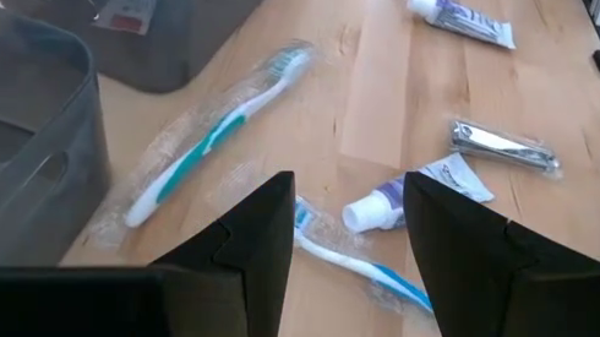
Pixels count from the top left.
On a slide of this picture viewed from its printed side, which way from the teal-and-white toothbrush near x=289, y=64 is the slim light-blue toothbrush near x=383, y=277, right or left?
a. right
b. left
a.
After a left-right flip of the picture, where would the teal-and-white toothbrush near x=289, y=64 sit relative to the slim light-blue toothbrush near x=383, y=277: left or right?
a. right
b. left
a.
